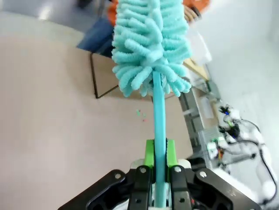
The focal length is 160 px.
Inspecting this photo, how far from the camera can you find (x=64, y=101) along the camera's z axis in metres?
0.48

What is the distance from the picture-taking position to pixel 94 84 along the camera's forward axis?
2.002 feet

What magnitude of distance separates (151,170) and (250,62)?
3.67 metres

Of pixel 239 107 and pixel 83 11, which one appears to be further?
pixel 239 107

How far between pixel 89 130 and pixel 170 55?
1.503 ft

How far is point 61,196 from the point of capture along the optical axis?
0.36 metres

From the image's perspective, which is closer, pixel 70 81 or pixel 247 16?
pixel 70 81

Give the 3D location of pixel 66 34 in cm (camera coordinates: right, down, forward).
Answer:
(-87.0, -85.8, 158.7)

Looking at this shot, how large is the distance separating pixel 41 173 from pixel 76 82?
0.34 metres

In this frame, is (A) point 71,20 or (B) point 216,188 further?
(A) point 71,20

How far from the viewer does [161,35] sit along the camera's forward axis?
12.0 cm

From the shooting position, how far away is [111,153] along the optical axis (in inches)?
22.00

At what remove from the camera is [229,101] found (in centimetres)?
303.8

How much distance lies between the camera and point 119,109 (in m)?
0.68

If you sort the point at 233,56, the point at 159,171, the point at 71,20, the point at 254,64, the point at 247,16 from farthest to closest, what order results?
the point at 233,56
the point at 254,64
the point at 247,16
the point at 71,20
the point at 159,171

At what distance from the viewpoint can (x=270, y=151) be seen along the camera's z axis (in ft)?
7.77

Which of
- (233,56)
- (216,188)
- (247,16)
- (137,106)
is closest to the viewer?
(216,188)

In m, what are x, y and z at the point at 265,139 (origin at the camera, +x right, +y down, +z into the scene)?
(2.587, 0.654, 2.473)

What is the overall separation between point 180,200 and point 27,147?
422 mm

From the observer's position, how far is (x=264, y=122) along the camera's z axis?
2522 mm

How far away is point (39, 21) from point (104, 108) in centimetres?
154.8

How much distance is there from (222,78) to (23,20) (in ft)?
12.05

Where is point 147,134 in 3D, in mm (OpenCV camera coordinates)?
(38, 134, 765)
